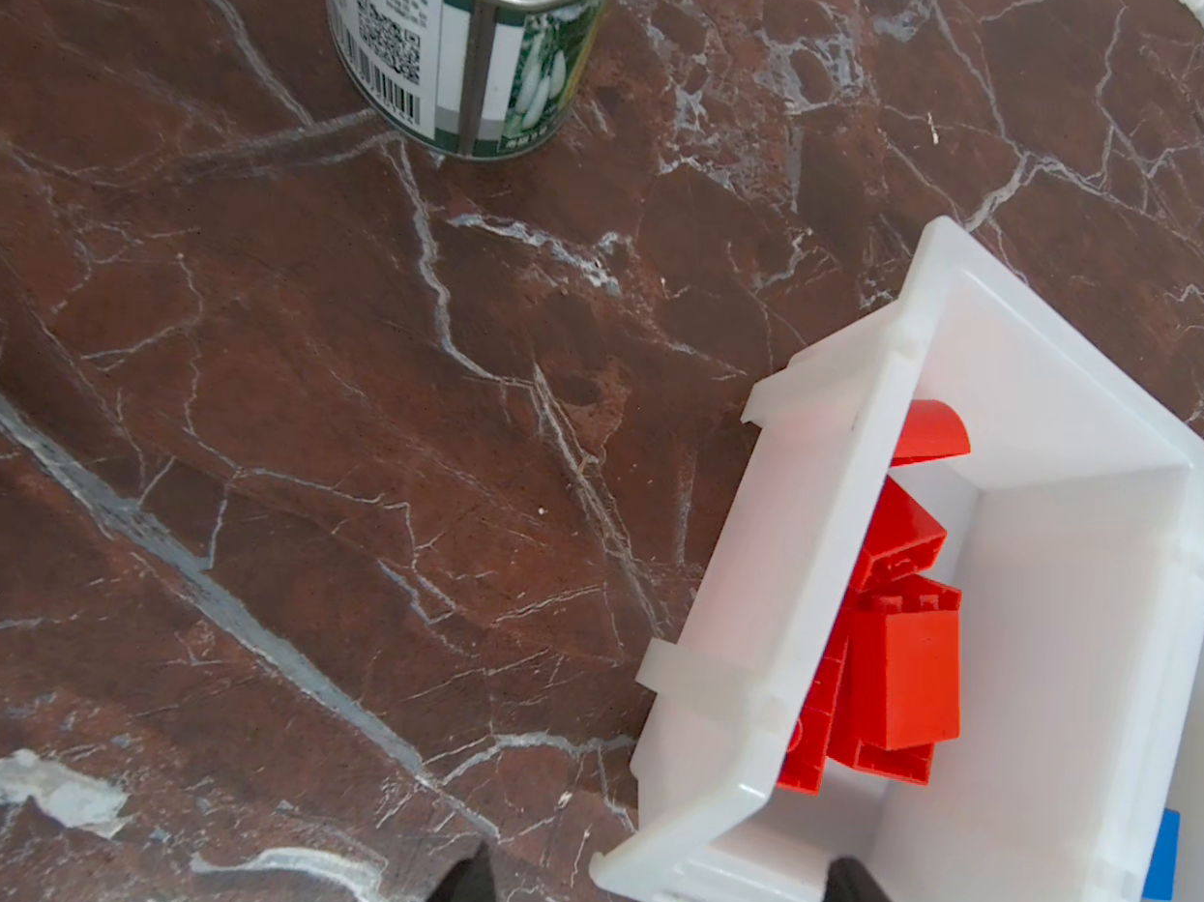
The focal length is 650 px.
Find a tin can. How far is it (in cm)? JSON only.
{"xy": [464, 31], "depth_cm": 15.2}
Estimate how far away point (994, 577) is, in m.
0.243
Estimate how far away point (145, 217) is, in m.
0.169
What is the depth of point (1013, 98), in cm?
28.7
